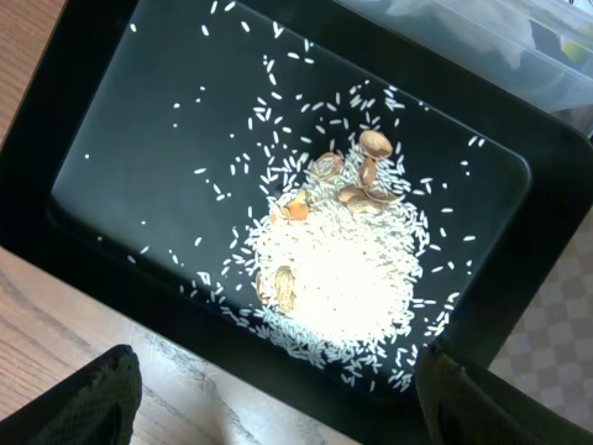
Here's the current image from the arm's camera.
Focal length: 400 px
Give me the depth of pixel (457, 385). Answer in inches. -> 2.7 inches.
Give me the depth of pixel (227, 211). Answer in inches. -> 9.3 inches.
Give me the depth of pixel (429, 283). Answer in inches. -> 9.5 inches.
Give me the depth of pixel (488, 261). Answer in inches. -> 9.4 inches.
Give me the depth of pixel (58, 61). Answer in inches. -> 7.9 inches.
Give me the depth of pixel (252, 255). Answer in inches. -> 9.4 inches.
